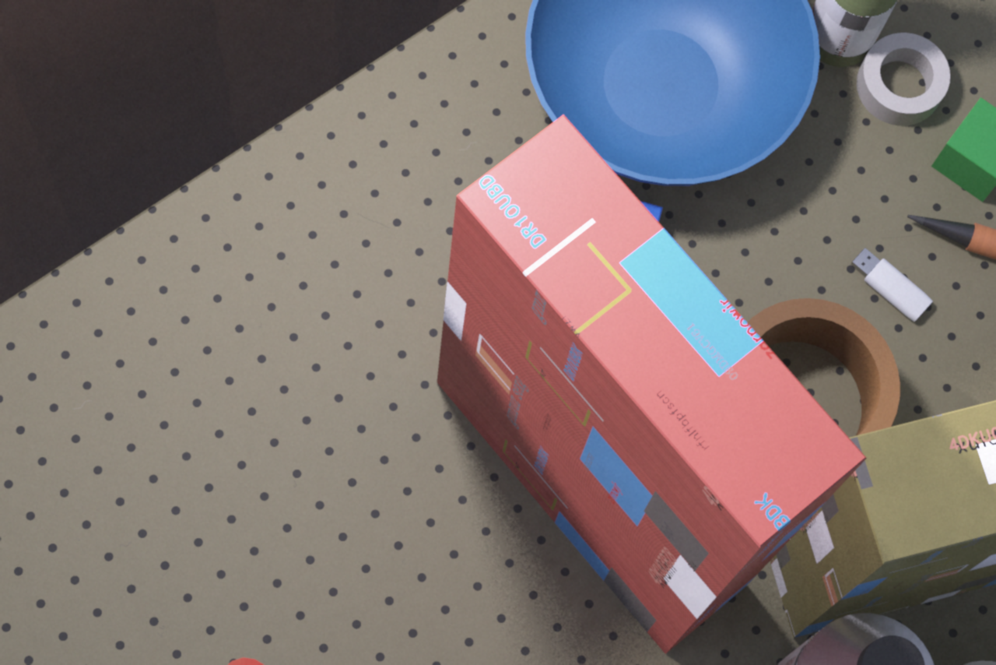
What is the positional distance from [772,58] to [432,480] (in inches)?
12.60

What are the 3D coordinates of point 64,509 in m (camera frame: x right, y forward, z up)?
(-0.239, 1.189, -0.098)

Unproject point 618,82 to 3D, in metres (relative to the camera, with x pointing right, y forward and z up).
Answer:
(0.072, 1.277, 0.148)

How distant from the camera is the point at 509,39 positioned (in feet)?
4.217

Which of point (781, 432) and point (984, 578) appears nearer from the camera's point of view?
point (781, 432)

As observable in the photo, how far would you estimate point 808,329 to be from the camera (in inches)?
47.91

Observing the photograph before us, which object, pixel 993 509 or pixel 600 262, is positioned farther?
pixel 993 509

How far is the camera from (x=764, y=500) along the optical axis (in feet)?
2.950

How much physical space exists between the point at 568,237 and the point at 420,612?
330 mm

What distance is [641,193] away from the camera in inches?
49.67

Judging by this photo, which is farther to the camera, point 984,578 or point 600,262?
point 984,578

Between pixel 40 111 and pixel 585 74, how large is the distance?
41.9 centimetres

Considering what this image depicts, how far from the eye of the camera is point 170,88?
1.587m

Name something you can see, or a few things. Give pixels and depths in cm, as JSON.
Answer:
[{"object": "plug", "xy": [892, 285], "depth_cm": 124.6}, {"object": "box", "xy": [626, 387], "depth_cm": 91.0}]

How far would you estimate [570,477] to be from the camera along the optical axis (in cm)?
109.8

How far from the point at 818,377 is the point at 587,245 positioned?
346mm

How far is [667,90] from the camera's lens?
50.28 inches

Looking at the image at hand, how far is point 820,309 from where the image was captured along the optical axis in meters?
1.196
